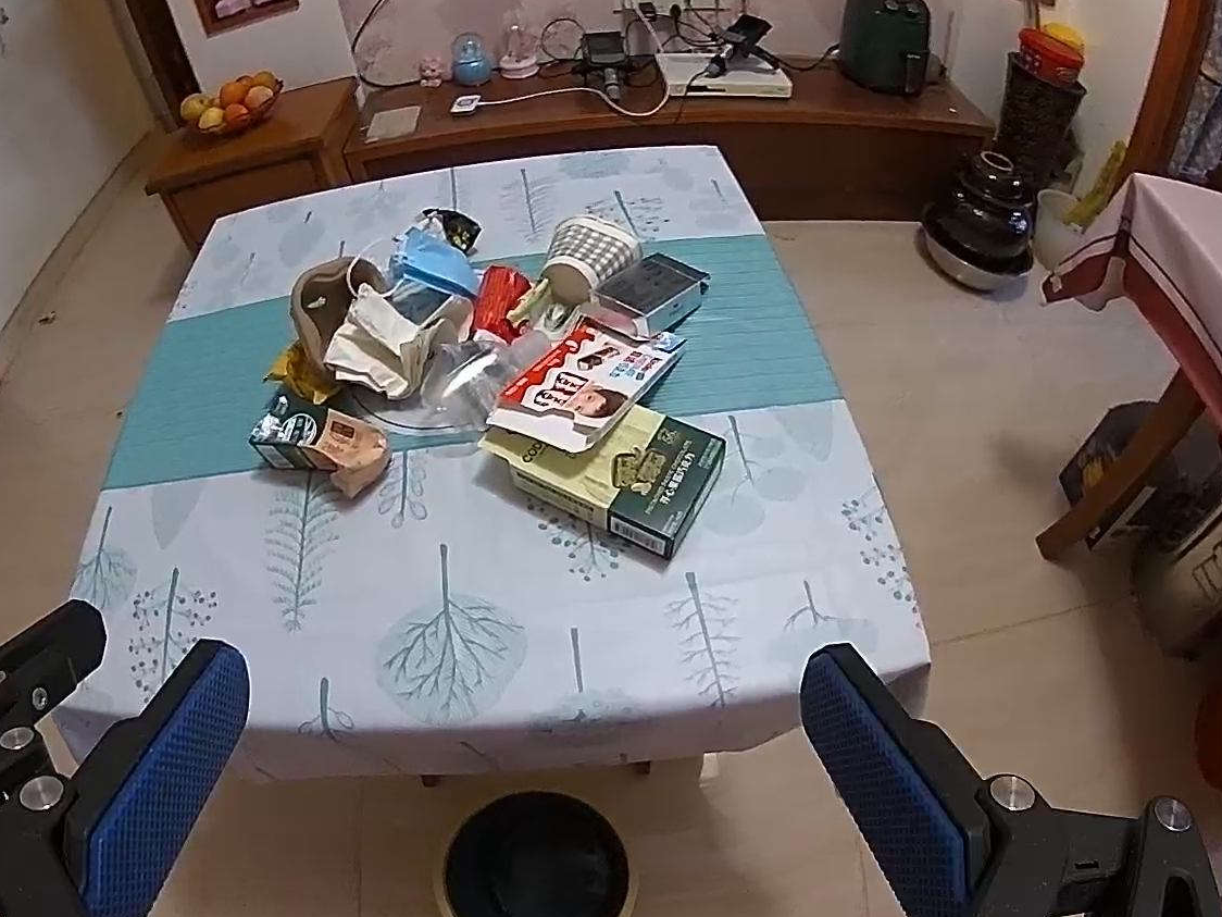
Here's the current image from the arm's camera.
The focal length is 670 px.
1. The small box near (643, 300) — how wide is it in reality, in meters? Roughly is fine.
0.08 m
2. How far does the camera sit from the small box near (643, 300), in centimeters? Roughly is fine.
56 cm
